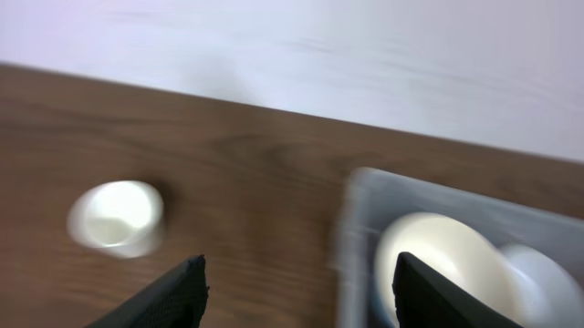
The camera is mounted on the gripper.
1. to avoid bumping into the white cup at pixel (x=116, y=220), should the gripper go left or right?
right
2. To bring the white cup at pixel (x=116, y=220) to the container at pixel (x=358, y=227), should the robot move it toward the left or the right side of the image?
right
